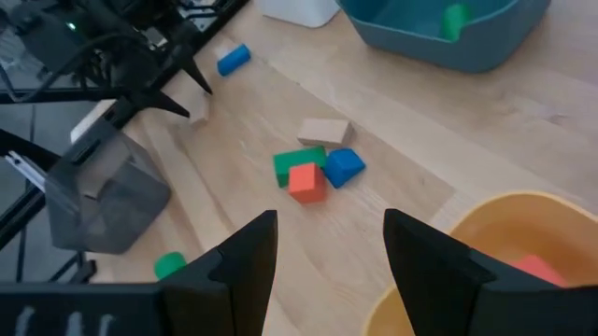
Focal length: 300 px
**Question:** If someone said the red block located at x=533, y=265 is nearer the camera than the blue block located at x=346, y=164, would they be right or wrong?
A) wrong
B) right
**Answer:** B) right

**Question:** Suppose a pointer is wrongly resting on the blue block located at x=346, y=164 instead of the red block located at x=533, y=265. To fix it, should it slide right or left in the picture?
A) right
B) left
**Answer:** A) right

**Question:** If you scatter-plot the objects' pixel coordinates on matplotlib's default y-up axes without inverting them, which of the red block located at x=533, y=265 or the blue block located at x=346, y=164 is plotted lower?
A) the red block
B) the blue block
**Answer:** B) the blue block

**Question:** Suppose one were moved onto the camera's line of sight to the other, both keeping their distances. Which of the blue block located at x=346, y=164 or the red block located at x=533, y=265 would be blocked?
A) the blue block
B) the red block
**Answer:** A) the blue block

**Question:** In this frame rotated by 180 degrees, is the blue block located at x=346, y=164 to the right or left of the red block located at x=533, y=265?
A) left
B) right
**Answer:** B) right

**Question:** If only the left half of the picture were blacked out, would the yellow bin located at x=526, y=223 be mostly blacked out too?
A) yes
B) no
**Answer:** B) no

